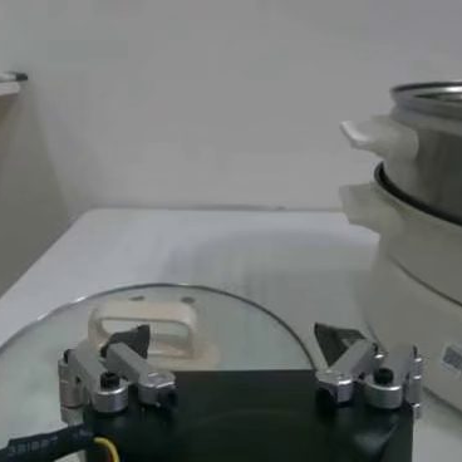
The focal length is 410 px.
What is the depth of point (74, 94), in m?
0.652
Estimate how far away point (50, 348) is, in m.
0.380
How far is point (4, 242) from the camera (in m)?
0.772
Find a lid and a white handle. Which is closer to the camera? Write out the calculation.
Lid: at (224, 337), depth ≈ 38.9 cm
White handle: at (377, 134), depth ≈ 30.0 cm
Comparison: 30.0 < 38.9
Closer to the camera: white handle
